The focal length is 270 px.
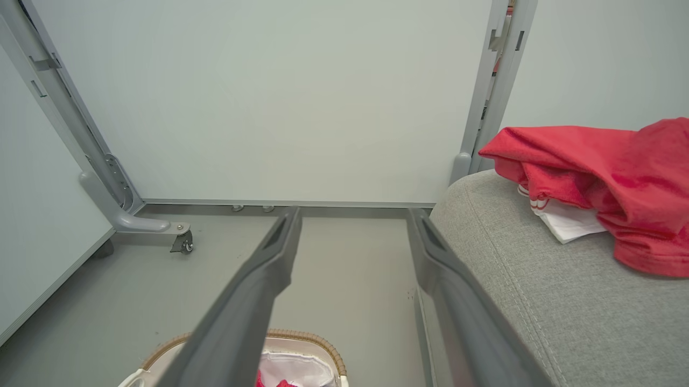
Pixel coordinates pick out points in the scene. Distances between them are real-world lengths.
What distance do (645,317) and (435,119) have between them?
0.55 m

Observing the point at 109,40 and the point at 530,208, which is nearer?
the point at 530,208

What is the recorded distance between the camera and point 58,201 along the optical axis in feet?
1.96

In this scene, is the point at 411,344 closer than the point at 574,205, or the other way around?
the point at 574,205

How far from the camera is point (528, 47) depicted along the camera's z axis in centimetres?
54.5

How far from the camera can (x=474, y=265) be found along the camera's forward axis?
0.962 feet

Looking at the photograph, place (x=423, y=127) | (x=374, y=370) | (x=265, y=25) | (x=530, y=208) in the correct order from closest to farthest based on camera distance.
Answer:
(x=530, y=208) < (x=374, y=370) < (x=265, y=25) < (x=423, y=127)

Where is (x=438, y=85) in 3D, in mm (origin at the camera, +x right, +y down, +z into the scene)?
(208, -288, 601)

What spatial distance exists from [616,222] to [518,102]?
485 mm

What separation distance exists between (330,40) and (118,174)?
747 millimetres

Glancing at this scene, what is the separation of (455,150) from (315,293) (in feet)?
1.61

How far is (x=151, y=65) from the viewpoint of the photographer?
622 mm

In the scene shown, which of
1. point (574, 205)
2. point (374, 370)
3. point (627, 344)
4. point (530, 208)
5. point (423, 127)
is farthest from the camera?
point (423, 127)

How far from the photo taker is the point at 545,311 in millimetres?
218

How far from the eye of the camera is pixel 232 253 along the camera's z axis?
0.76 metres

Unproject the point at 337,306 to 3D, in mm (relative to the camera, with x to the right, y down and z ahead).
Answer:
(-16, 202, 591)

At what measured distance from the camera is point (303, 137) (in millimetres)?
697

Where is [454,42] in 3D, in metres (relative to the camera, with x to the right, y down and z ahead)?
(0.226, -0.357, 0.551)

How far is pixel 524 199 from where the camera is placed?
1.042ft

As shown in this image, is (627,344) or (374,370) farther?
(374,370)

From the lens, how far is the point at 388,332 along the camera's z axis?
53.0 centimetres

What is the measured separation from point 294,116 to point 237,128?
0.16 m

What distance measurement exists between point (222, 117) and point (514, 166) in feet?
2.17
